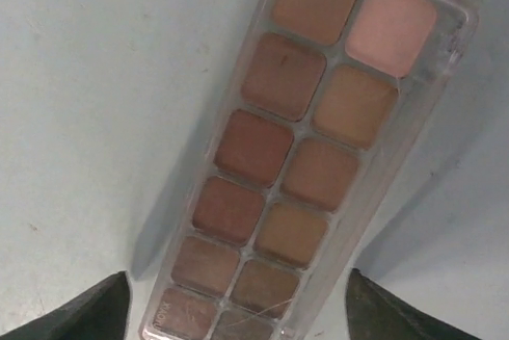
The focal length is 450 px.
Looking down the gripper's axis, the fingertips are behind the palette located at 351,51 by 0.032 m.
The left/right gap between the gripper fingers and the palette located at 351,51 measures 0.032 m right.
